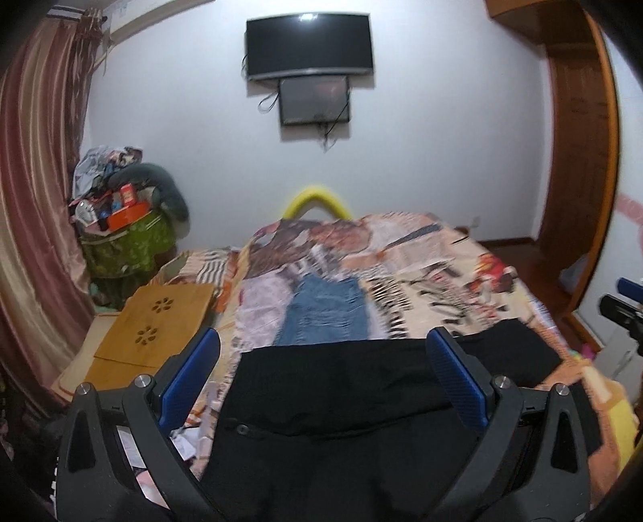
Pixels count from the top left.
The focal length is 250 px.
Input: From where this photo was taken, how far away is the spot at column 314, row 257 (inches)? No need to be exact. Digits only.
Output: 29
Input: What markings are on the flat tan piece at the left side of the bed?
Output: Dark paw prints
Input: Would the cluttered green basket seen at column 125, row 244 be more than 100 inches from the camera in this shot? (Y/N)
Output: N
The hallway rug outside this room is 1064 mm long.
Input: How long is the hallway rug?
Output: The hallway rug is 1064 mm long.
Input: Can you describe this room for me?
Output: This is a bedroom with pale walls, a bed under a busy printed cover, and clothes spread out on top, including a large black garment. A dark screen hangs high on the wall above a smaller dark panel. Striped curtains and an overfilled green container are on the left, with a brown wooden door on the right.
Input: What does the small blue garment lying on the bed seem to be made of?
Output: It seems to be made of denim.
